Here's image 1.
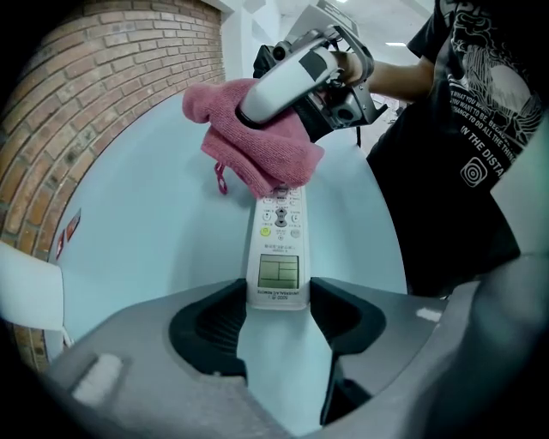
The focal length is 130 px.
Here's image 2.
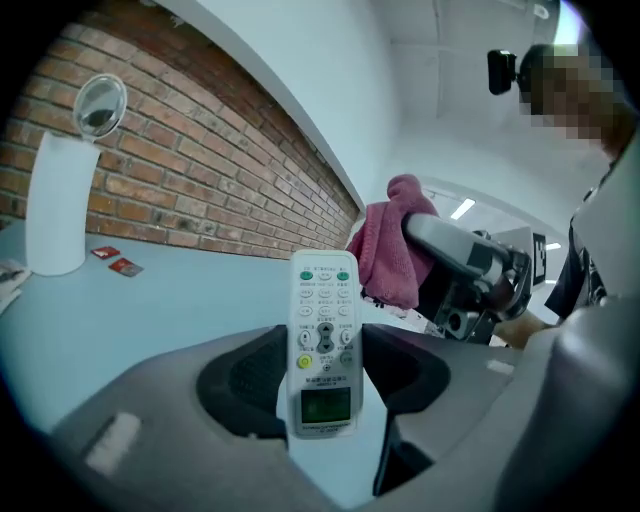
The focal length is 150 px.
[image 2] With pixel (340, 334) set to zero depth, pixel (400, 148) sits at 155 centimetres.
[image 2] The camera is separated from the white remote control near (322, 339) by 8 centimetres.
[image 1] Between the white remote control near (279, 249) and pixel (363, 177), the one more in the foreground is the white remote control near (279, 249).
